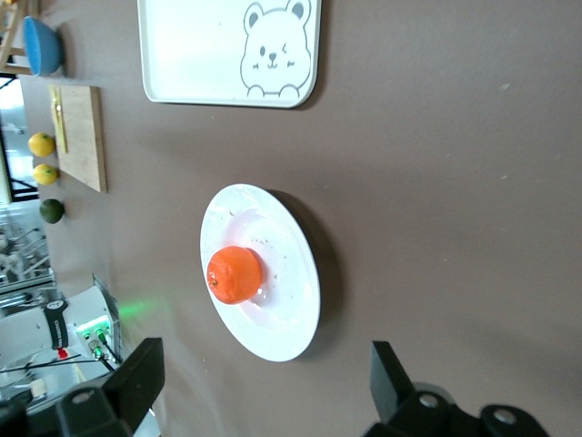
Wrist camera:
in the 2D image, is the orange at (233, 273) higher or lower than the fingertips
The orange at (233, 273) is higher in the 2D image.
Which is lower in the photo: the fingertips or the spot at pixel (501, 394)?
In the photo, the spot at pixel (501, 394) appears lower than the fingertips.
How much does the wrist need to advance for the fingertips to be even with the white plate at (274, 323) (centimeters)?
It's 28.9 cm.
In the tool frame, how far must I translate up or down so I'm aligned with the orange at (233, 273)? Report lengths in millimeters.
Shift 38 mm down.
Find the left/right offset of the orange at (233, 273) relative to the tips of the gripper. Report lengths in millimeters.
Should be 61 mm left.
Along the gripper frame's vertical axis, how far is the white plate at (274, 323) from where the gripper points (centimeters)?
You'd move 11.1 cm down.
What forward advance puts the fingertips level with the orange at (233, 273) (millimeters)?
Around 270 mm to go.
